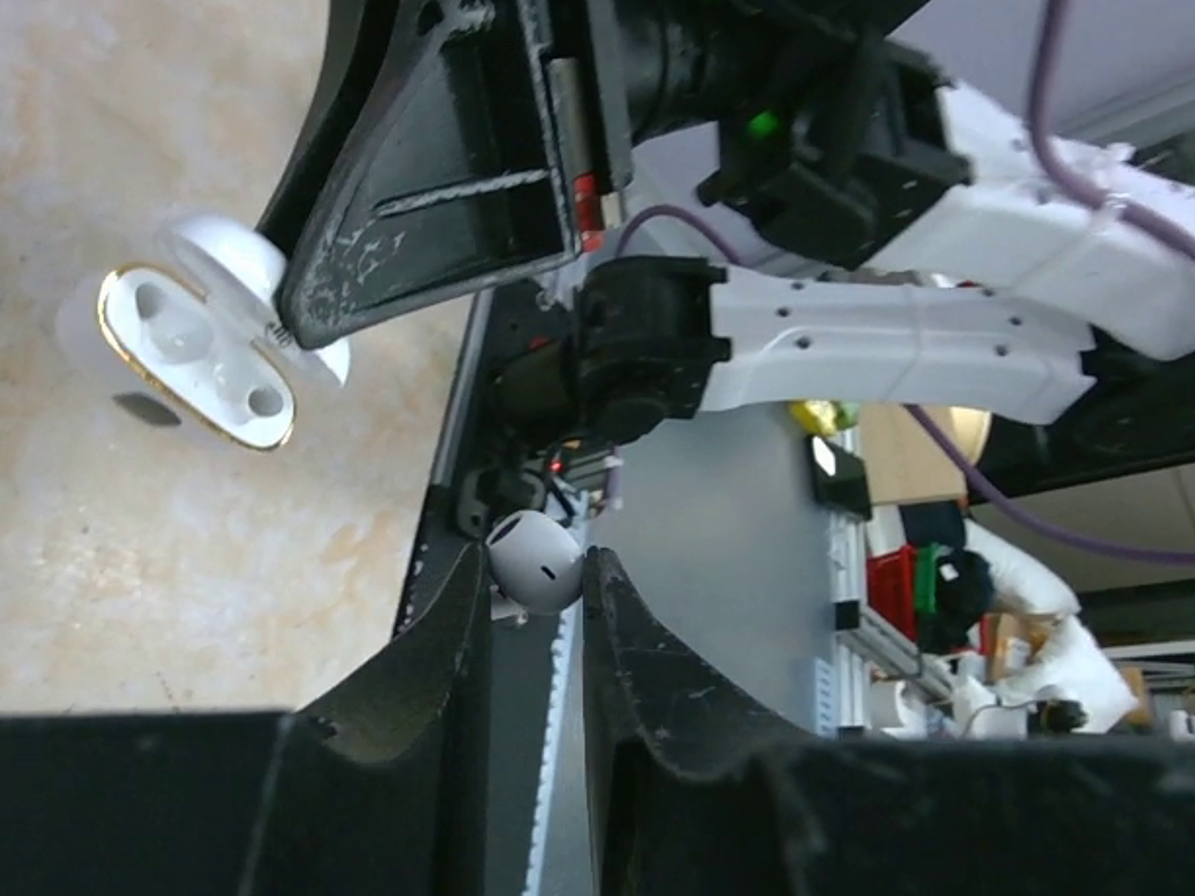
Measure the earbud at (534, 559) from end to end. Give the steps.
Physical size ≈ 1.8 cm
Opposite edges: (534, 511), (534, 613)
Size in pixels = 613 − 511 = 102 px
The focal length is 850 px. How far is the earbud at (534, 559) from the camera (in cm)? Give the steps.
Depth = focal length × physical size / size in pixels = 850 × 1.8 / 102 = 15.0 cm
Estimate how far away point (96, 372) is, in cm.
18.6
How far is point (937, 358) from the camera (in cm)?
42.1
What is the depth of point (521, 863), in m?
0.453
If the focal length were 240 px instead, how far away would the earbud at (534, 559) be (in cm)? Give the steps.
Depth = focal length × physical size / size in pixels = 240 × 1.8 / 102 = 4.2 cm
